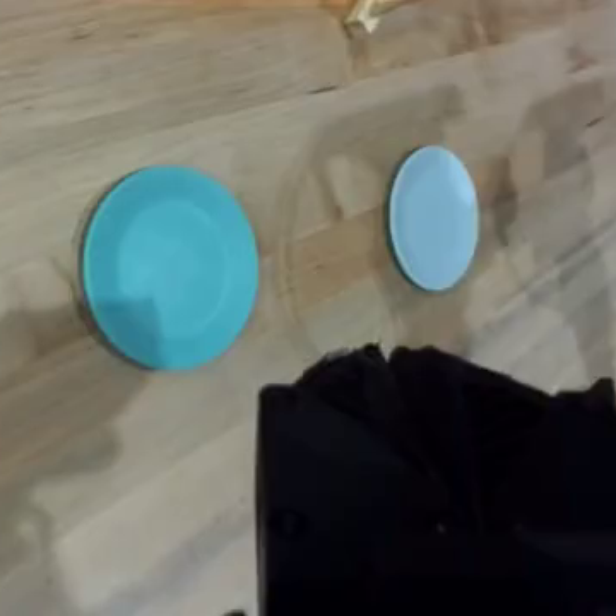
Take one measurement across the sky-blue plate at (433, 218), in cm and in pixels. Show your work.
Actual size ≈ 11.4 cm
Edge pixels: (433, 146), (433, 290)
Size in the image = 290 - 146 = 144 px
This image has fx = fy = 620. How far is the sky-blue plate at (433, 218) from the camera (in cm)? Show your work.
Distance = focal length * actual size / size in the image = 620 * 11.4 / 144 = 49.1 cm
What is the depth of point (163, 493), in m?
0.362
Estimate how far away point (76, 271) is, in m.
0.327
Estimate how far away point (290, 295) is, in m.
0.418
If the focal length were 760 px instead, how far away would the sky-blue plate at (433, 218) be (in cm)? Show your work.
Distance = focal length * actual size / size in the image = 760 * 11.4 / 144 = 60.2 cm
